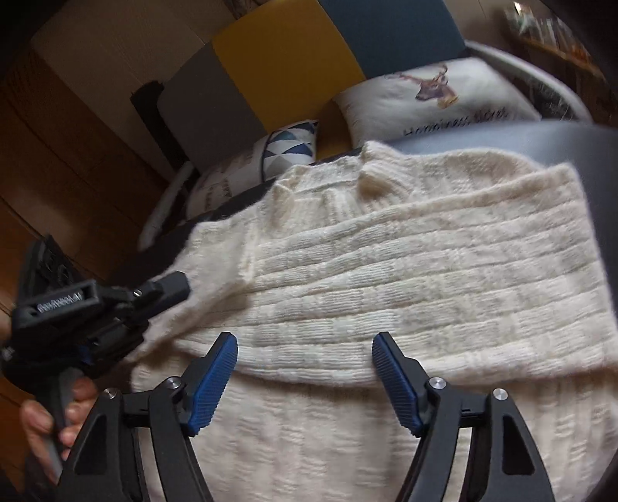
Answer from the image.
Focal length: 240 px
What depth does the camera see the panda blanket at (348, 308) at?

Panda blanket not visible.

depth from camera for the surface at (274, 297)

17.1 centimeters.

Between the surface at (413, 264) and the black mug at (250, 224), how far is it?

Black mug not found.

